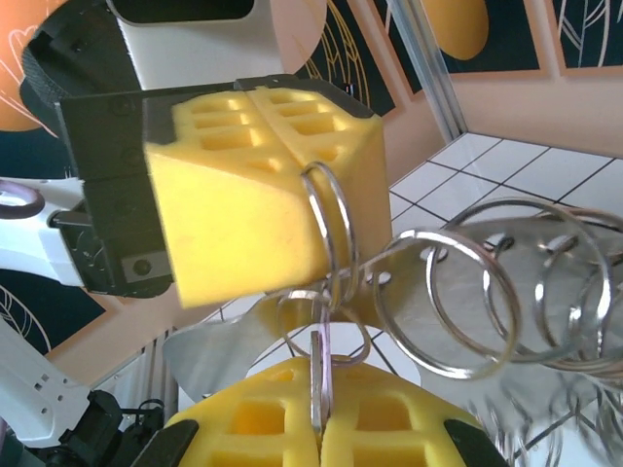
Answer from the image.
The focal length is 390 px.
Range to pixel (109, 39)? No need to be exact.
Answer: 179 millimeters
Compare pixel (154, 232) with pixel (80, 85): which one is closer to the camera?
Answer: Pixel (154, 232)
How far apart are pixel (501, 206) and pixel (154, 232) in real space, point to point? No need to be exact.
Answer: 529 millimeters
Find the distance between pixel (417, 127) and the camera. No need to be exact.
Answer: 800 millimeters
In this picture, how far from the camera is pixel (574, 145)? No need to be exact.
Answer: 570 millimeters
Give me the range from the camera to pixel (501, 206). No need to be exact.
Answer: 547 millimeters
